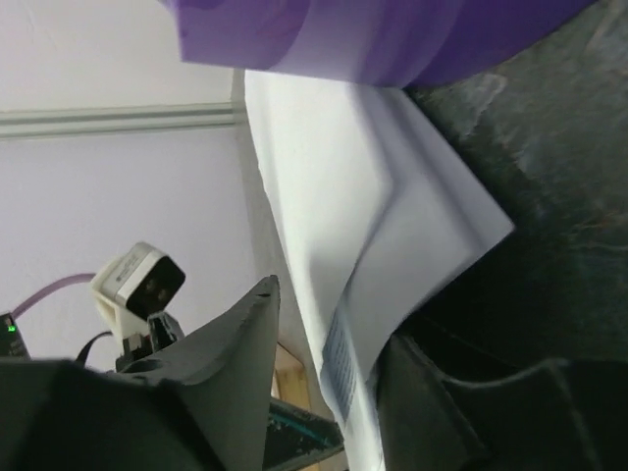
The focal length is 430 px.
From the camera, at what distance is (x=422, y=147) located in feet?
0.36

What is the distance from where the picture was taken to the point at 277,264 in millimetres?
414

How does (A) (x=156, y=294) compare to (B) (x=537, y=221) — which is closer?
(B) (x=537, y=221)

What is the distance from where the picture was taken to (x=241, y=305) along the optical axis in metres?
0.11

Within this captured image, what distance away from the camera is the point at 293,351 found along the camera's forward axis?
37.6cm

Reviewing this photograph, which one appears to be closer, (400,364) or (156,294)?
(400,364)

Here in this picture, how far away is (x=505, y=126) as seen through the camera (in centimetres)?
9.2

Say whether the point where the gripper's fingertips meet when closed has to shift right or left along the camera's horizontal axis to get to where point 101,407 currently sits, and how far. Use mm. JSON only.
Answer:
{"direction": "left", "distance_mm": 24}

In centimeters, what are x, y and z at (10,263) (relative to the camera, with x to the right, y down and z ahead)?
(-41.3, 3.8, 58.4)

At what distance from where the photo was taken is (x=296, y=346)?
0.36 metres

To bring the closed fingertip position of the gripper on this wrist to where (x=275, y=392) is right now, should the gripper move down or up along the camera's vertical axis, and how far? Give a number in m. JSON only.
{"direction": "down", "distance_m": 0.112}

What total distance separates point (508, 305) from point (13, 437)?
0.10m

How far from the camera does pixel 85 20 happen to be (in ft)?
1.44

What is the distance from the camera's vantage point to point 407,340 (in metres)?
0.09

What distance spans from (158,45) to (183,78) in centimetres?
8.2

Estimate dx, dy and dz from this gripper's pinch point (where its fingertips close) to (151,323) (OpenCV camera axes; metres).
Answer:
(-0.093, 0.031, 0.088)

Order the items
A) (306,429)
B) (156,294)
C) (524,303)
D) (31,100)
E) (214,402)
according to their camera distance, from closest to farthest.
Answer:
(214,402), (524,303), (306,429), (156,294), (31,100)

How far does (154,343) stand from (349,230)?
0.506 ft

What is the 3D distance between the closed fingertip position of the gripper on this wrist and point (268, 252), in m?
0.32

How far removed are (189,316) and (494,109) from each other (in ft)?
1.95

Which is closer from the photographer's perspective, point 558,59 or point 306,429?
point 558,59

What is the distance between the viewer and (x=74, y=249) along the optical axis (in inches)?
23.79

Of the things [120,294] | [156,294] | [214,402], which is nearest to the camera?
[214,402]

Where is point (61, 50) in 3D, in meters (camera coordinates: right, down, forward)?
(-0.283, -0.208, 0.481)

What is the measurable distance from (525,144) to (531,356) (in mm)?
47

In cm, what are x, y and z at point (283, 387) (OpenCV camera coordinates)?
(-2.4, 12.2, 34.0)
